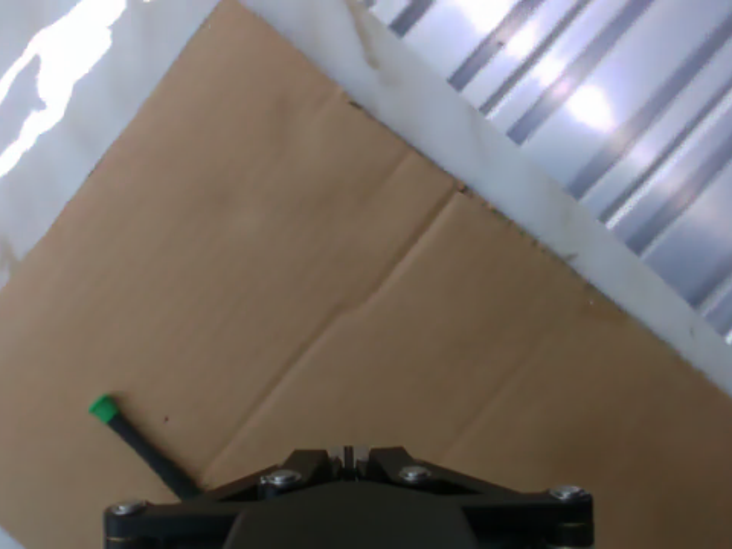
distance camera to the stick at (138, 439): 14 inches
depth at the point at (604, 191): 14 inches
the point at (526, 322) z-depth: 13 inches
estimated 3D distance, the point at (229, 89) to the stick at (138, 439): 7 inches
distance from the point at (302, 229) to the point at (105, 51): 5 inches
